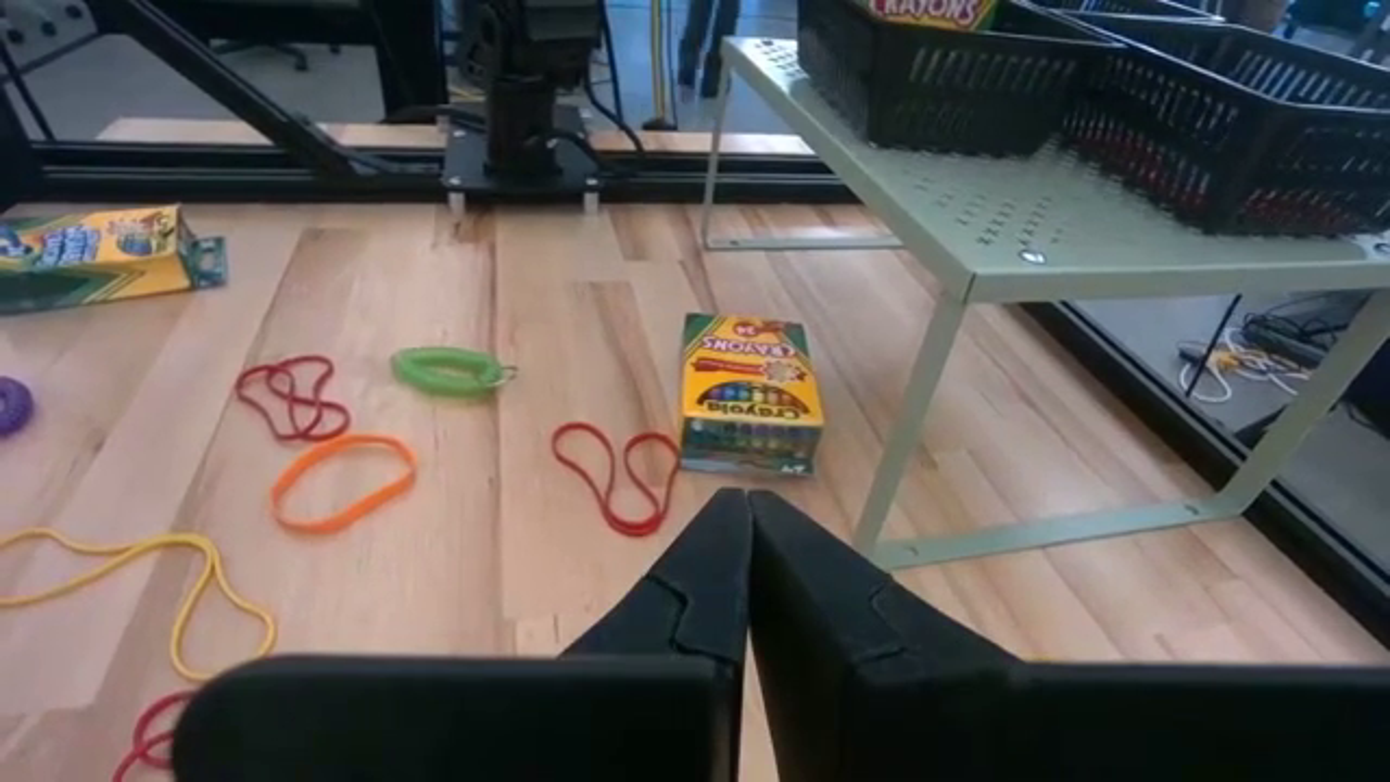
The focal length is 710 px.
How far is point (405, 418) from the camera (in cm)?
37.2
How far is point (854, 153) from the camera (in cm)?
31.4
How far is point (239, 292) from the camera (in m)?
0.445
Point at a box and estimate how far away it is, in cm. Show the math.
Position in the image: (750, 394)
Edges: (680, 391), (817, 397)
Span in pixels = sqrt((817 - 680)**2 + (397 - 391)**2) = 137 px
Real span ~ 7.4 cm
Distance from the camera = focal length * real span / span in pixels = 710 * 7.4 / 137 = 38.4 cm
